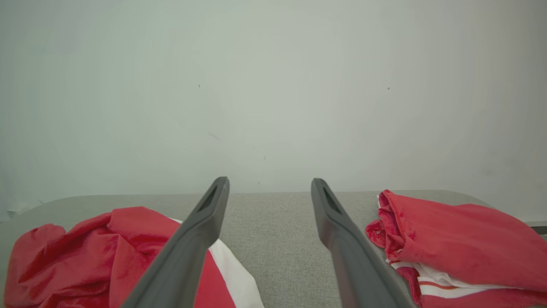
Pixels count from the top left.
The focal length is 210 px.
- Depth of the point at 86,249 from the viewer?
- 220 mm.
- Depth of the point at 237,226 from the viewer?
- 334 mm.
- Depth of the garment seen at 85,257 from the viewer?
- 213 mm.
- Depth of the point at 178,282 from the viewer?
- 62 mm.
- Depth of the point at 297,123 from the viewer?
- 640 mm.
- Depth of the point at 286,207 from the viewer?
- 387 mm.
